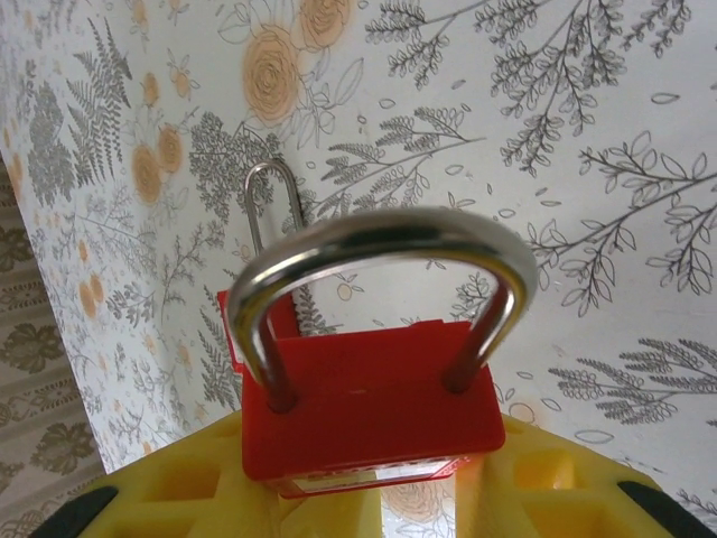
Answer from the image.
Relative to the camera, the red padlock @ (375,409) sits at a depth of 0.066 metres.
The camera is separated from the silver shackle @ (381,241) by 0.042 metres.
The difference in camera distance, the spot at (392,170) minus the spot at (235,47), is -0.044 metres.
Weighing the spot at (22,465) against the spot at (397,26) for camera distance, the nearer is the spot at (397,26).
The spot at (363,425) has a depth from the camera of 0.065 metres.
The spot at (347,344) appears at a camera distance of 0.071 metres.
